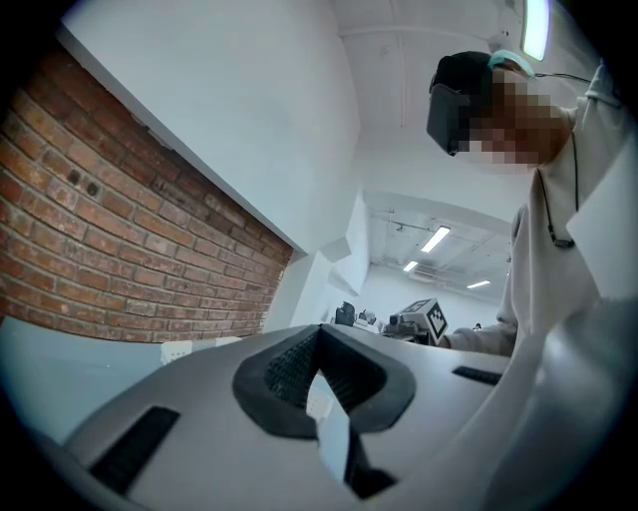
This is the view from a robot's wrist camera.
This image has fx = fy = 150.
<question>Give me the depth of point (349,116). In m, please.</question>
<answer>1.14 meters.</answer>
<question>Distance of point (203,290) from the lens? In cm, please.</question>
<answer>56 centimeters.</answer>
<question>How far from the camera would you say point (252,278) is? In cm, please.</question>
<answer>82 centimeters.</answer>
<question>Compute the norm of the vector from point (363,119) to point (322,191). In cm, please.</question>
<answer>128 centimeters.</answer>
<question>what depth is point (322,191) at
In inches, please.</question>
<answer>41 inches.</answer>
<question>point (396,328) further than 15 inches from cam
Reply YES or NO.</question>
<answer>NO.</answer>
